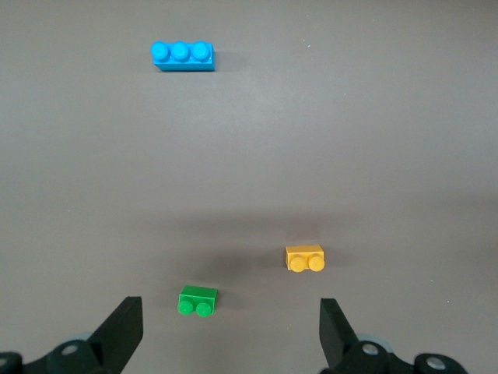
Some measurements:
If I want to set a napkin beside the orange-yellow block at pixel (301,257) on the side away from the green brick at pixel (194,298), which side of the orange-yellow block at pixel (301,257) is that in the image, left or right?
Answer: right
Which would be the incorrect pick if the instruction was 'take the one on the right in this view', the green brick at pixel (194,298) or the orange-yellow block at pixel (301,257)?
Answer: the green brick
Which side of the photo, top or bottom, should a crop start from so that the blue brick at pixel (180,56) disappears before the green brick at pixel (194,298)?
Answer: top
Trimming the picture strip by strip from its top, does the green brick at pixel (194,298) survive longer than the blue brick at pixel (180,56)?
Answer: yes
